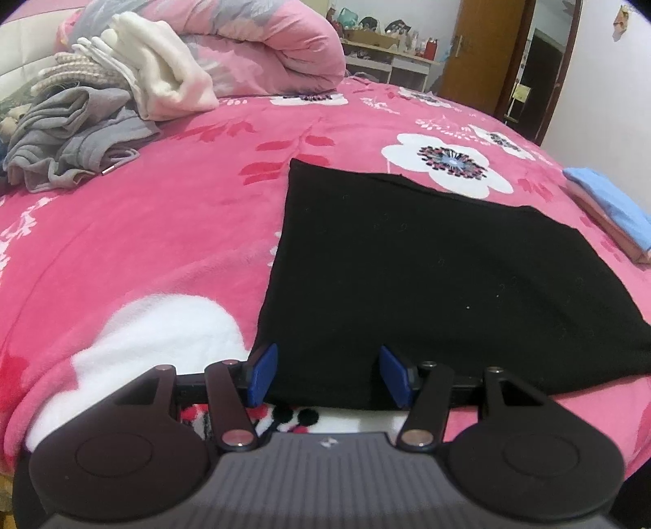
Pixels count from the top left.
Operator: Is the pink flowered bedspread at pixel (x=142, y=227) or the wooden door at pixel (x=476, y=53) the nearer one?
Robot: pink flowered bedspread
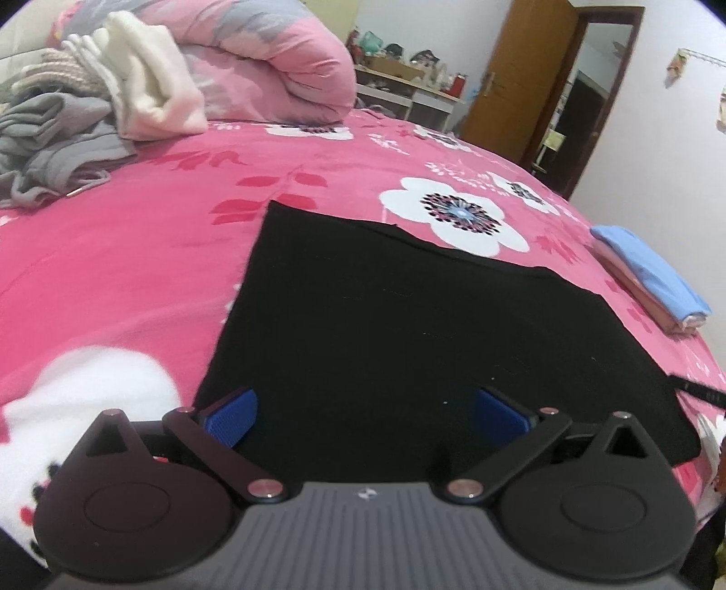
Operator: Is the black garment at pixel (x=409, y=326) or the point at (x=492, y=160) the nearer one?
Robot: black garment at pixel (x=409, y=326)
